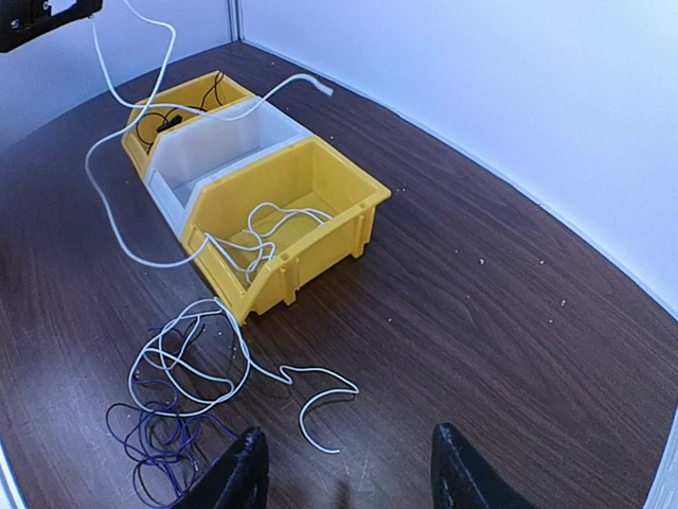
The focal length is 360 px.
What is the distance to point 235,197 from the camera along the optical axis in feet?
1.161

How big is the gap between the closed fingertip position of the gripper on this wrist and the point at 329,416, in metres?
0.207

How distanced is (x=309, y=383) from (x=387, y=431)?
0.079 m

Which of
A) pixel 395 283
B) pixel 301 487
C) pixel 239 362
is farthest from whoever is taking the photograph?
pixel 395 283

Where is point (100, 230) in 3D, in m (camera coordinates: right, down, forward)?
(-0.307, -0.027, 0.381)

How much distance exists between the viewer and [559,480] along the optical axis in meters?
0.243

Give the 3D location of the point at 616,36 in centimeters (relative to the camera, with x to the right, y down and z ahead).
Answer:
(31.8, -25.2, 28.3)

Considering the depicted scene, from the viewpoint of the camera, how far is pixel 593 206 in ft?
1.394

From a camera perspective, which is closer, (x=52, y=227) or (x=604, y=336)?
(x=604, y=336)

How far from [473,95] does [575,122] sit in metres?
0.162

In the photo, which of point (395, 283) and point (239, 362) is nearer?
point (239, 362)

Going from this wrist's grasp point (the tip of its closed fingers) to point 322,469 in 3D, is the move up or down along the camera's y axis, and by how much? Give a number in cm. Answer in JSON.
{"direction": "down", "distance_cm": 11.9}

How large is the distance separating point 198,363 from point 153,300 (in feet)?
0.290

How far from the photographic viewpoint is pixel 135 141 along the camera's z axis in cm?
42.1

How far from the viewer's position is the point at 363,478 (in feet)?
0.818

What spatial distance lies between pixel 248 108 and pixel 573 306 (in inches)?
18.55

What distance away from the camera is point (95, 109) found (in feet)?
1.849

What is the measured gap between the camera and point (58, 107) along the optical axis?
22.34 inches

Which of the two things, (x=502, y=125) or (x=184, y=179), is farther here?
(x=502, y=125)

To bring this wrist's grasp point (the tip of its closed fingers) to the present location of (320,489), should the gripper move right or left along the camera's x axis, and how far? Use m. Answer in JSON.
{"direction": "left", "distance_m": 0.020}

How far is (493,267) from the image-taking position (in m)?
0.390

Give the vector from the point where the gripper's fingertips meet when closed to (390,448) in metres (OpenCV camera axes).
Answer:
(0.037, 0.108, 0.175)

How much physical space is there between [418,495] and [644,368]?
0.315 metres

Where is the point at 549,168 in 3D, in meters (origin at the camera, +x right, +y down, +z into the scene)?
(0.298, -0.122, 0.455)

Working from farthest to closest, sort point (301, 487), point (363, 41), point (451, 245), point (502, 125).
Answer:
point (363, 41)
point (502, 125)
point (451, 245)
point (301, 487)

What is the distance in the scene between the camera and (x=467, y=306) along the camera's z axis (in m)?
0.356

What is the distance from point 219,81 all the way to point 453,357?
48.4 centimetres
